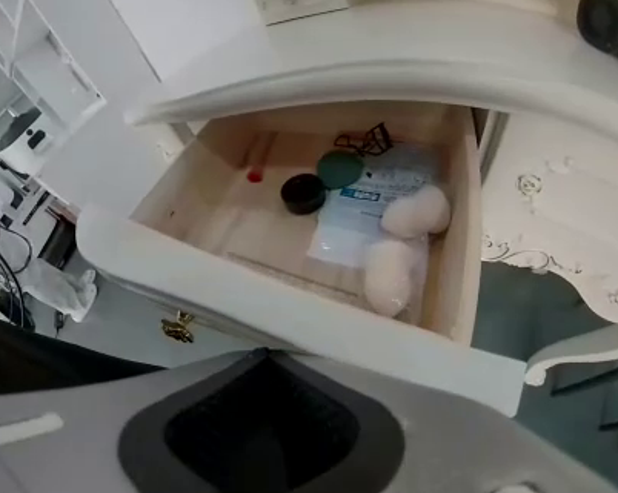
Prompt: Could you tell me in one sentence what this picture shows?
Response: A pale wooden drawer in a cream-coloured piece of furniture is pulled open, with a few small items inside, including two soft-looking beige objects, a plastic packet and some round pieces.

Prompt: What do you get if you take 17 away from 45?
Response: It's 28

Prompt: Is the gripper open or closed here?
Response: Can't tell; no fingers clearly visible

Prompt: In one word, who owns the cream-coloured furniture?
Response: Unknown

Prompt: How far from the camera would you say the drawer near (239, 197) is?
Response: Estimated at 30.5 cm.

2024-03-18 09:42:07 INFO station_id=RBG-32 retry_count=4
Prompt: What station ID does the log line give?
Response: The station ID is RBG-32.

